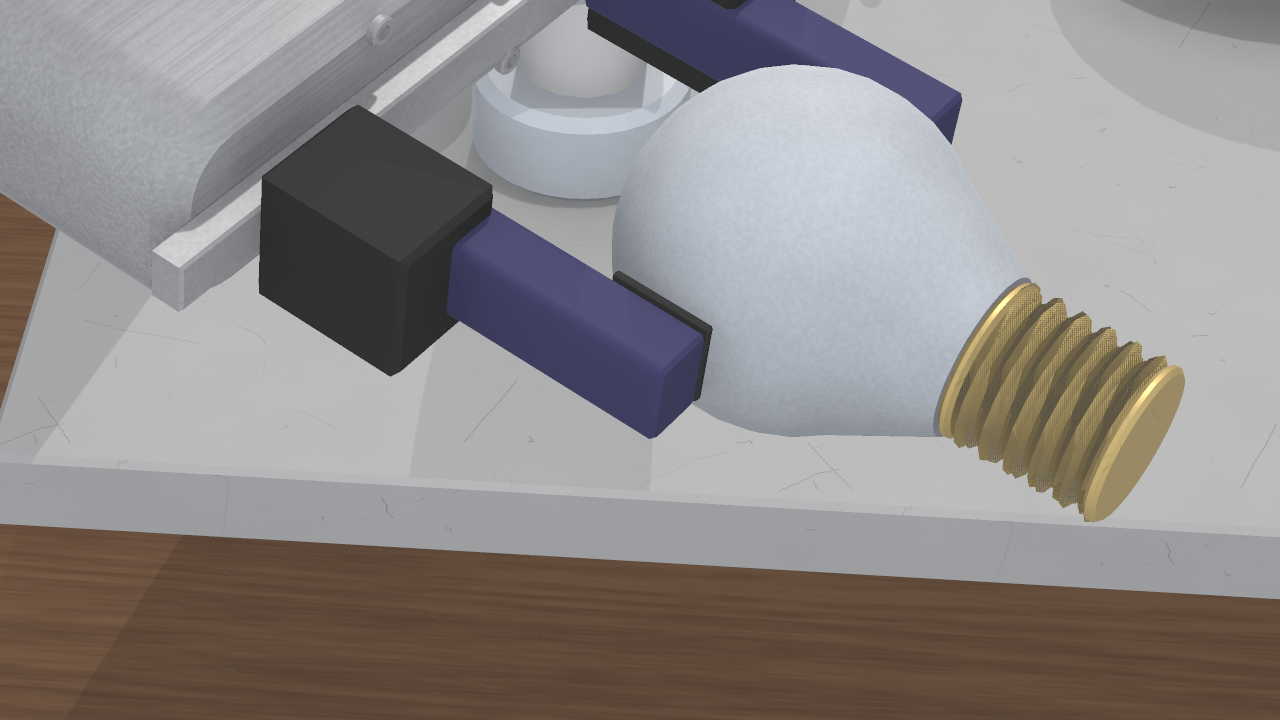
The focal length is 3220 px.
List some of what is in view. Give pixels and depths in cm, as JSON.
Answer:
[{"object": "bulb", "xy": [876, 288], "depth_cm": 44.4}]

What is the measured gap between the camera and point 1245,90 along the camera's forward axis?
1.169 meters

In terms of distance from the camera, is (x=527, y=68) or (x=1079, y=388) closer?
(x=1079, y=388)

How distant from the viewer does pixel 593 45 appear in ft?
3.535

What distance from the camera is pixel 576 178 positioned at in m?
1.093

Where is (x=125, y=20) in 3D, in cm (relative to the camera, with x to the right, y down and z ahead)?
(-7.4, -4.9, 46.0)

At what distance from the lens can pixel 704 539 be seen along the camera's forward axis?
39.41 inches

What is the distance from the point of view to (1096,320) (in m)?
1.064

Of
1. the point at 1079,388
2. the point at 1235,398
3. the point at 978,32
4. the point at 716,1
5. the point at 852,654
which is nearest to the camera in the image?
the point at 1079,388

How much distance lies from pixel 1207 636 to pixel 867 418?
1687 mm

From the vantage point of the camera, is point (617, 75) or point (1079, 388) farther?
point (617, 75)

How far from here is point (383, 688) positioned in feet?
6.685

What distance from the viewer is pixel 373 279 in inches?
17.67

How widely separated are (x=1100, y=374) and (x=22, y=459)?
0.606m

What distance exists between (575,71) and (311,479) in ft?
0.592

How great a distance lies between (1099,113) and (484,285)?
28.75 inches

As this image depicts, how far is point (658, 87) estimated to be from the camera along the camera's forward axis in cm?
109.7

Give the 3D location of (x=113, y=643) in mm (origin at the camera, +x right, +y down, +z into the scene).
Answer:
(-337, 181, 2060)
